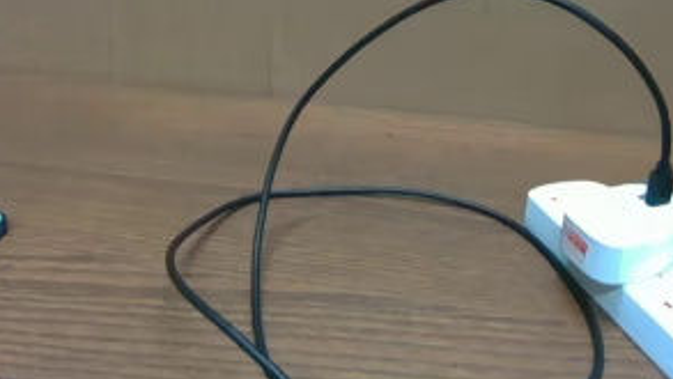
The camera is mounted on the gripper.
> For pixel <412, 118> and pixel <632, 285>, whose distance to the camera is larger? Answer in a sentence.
Of pixel <412, 118> and pixel <632, 285>, the one farther from the camera is pixel <412, 118>.
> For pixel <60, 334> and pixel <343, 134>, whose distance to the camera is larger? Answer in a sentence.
Of pixel <60, 334> and pixel <343, 134>, the one farther from the camera is pixel <343, 134>.
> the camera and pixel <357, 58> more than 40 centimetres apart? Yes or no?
Yes.
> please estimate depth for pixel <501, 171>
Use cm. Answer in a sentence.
From the viewpoint of this photo, pixel <501, 171> is 54.3 centimetres away.
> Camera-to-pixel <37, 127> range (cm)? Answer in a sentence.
From where the picture was taken, pixel <37, 127> is about 59.2 centimetres away.
